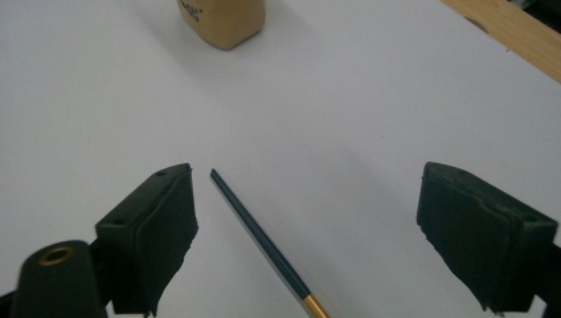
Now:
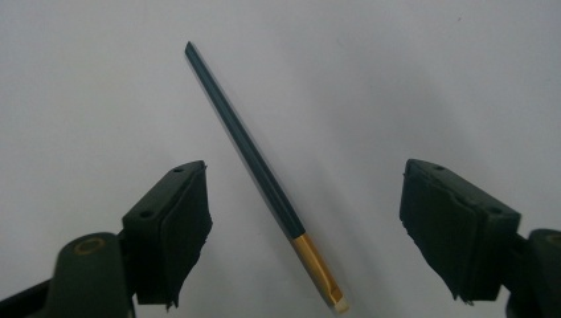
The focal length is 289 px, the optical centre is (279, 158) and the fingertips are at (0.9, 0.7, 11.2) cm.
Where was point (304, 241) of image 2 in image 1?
[312, 301]
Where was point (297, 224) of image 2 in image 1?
[304, 287]
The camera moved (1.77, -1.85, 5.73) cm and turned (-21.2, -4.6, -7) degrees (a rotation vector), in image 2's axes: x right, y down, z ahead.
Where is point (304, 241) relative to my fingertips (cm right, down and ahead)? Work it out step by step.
In image 1: (312, 301)
Lens distortion: small
With the camera's turn undone = (312, 301) rotated by (21.2, 4.6, 7) degrees = (321, 189)
Parallax in y = 189 - 241 = -52 px
Pixels from centre = 189 - 158 = 31 px
Depth = (focal length · move down - pixels from centre · move ahead) / parallax = (289 · (-1.85) - 31 · 5.73) / (-52) = (-534.65 - 177.63) / (-52) = -712.28 / (-52) = 13.7 cm
Right of the camera = (x - centre x) · depth / focal length = (304 - 279) · 13.7 / 289 = 1.2 cm
Down from the camera = (y - centre y) · depth / focal length = (241 - 158) · 13.7 / 289 = 3.9 cm
From the fingertips = (right, down, depth) - fingertips = (1.2, 3.9, 13.7) - (0.9, 0.7, 11.2) = (0.3, 3.2, 2.5) cm
Between the fingers? no
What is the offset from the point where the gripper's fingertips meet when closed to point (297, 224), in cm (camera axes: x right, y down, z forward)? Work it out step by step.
In image 1: (304, 287)
Lens distortion: small
With the camera's turn undone = (304, 287) rotated by (21.2, 4.6, 7) degrees = (316, 176)
Parallax in y = 176 - 224 = -48 px
Pixels from centre = 176 - 158 = 18 px
Depth = (focal length · move down - pixels from centre · move ahead) / parallax = (289 · (-1.85) - 18 · 5.73) / (-48) = (-534.65 - 103.14) / (-48) = -637.79 / (-48) = 13.3 cm
Right of the camera = (x - centre x) · depth / focal length = (297 - 279) · 13.3 / 289 = 0.8 cm
Down from the camera = (y - centre y) · depth / focal length = (224 - 158) · 13.3 / 289 = 3.0 cm
From the fingertips = (right, down, depth) - fingertips = (0.8, 3.0, 13.3) - (0.9, 0.7, 11.2) = (-0.1, 2.3, 2.1) cm
Between the fingers? no
